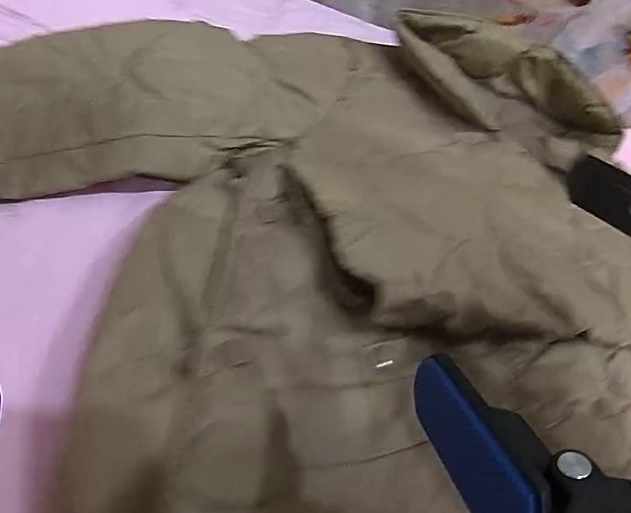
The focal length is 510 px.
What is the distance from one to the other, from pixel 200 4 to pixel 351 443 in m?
0.42

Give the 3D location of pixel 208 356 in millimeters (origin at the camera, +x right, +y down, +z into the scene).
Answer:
(-42, 40, 199)

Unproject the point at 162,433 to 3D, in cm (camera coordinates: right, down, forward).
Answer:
(-5.2, 6.4, 17.0)

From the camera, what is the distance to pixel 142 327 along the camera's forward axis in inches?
7.61

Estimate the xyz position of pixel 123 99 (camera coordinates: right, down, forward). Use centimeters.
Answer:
(-11.9, -9.9, 29.3)

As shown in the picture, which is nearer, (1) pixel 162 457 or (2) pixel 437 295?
(1) pixel 162 457

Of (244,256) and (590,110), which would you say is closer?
(244,256)

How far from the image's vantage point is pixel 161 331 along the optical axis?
197mm

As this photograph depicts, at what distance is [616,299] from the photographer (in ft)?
1.14

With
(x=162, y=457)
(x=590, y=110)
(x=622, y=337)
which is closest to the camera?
(x=162, y=457)

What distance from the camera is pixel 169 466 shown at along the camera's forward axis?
0.16 metres

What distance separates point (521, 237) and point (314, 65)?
0.21 metres

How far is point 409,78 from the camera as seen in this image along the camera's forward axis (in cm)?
44.5

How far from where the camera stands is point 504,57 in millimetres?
462

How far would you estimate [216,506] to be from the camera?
16.1cm

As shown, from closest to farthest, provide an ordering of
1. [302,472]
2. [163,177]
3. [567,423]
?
[302,472] < [567,423] < [163,177]

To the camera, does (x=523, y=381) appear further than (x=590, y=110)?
No

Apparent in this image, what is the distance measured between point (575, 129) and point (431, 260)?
30.0 cm

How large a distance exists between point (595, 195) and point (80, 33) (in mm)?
346

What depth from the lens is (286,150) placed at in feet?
1.04

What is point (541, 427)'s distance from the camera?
236 mm

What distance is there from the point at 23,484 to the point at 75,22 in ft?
1.11

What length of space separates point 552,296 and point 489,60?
0.27 metres
